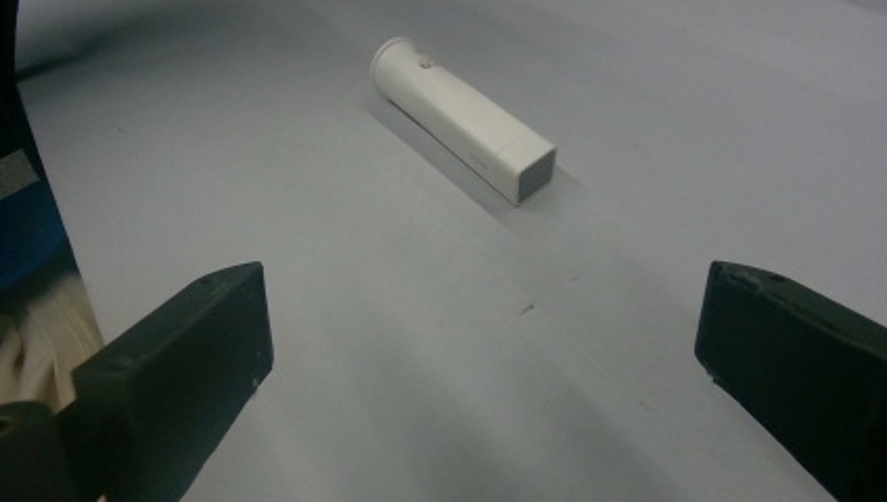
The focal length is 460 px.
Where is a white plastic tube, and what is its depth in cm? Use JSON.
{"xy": [496, 145], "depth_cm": 15.9}
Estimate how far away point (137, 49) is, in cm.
27.0
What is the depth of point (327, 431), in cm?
13.4
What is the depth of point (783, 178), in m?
0.16
